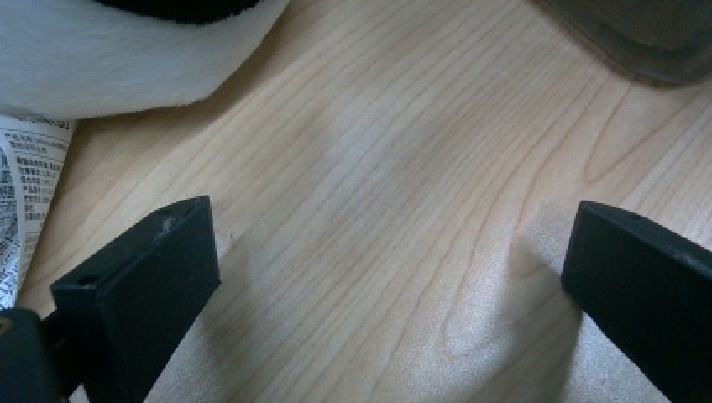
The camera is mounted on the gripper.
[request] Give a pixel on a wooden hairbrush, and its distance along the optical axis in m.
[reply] I don't see the wooden hairbrush anywhere in the frame.
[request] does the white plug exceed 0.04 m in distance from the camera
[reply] I can't see the white plug here.
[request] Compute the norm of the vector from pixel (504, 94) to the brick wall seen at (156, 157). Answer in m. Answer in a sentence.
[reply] I don't see a brick wall.
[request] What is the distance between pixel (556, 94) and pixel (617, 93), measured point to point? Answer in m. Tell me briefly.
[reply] Looks like 0.021 m.
